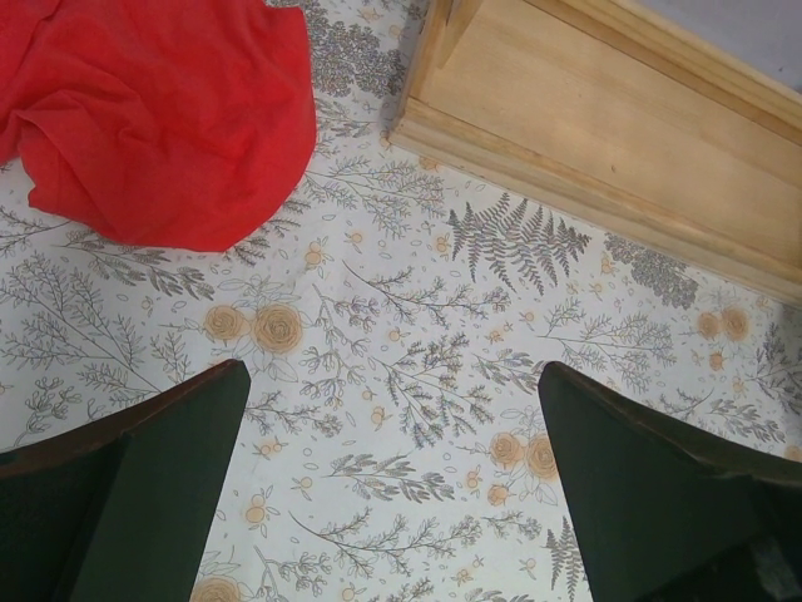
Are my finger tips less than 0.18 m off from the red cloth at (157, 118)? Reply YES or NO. NO
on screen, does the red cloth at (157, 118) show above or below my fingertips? above
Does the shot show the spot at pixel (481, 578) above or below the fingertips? below
